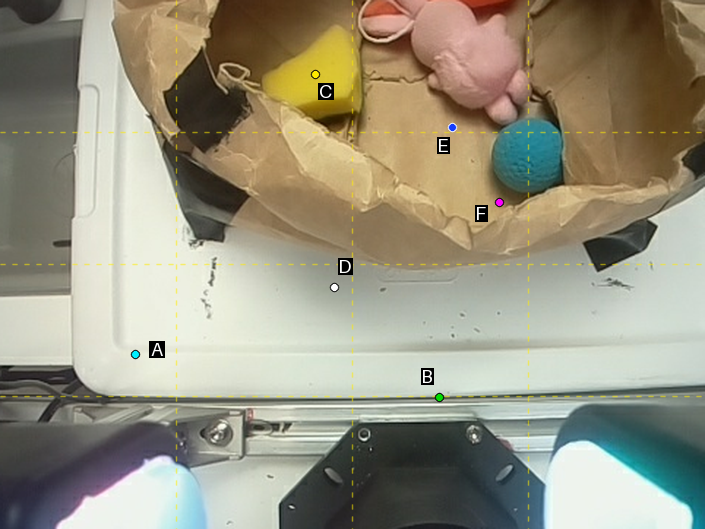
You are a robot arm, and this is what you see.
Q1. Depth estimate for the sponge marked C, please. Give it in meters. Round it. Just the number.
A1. 0.25

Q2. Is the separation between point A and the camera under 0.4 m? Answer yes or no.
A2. yes

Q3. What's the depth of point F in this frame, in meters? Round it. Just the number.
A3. 0.28

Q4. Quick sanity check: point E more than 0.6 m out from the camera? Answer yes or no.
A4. no

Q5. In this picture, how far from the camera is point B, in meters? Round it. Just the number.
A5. 0.27

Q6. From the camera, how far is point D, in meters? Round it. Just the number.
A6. 0.27

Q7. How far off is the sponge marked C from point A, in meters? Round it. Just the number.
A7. 0.18

